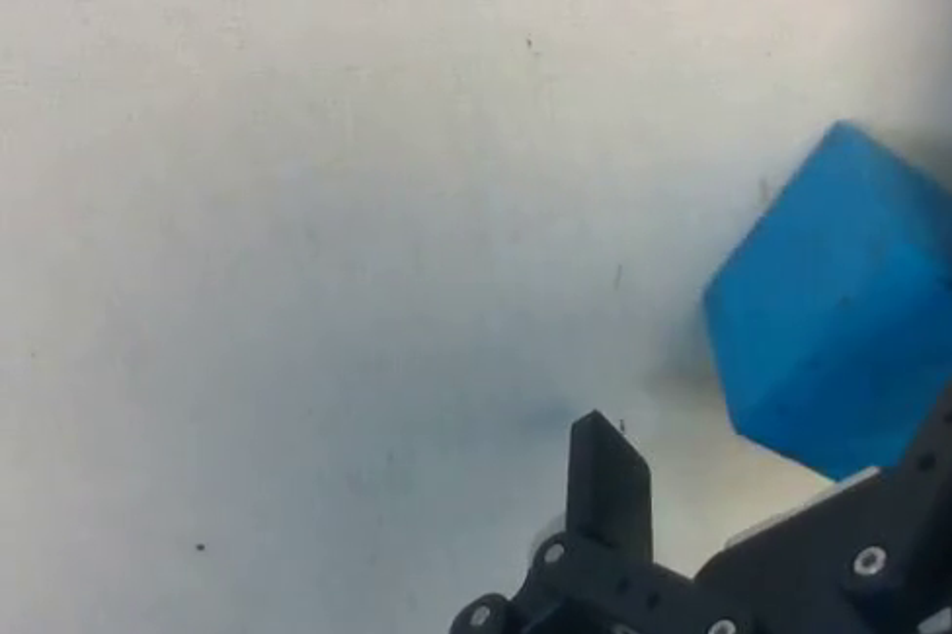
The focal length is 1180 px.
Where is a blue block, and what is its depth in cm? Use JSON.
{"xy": [851, 320], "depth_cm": 21.4}
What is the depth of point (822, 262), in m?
0.225
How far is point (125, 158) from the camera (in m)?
0.241
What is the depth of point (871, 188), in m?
0.221
